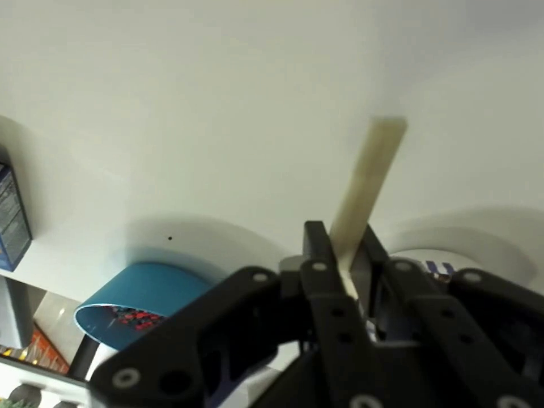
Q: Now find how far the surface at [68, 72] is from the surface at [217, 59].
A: My estimate is 10.1 centimetres.
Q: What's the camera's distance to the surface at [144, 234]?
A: Approximately 40.3 centimetres.
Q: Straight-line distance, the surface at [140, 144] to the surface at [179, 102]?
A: approx 5.7 centimetres
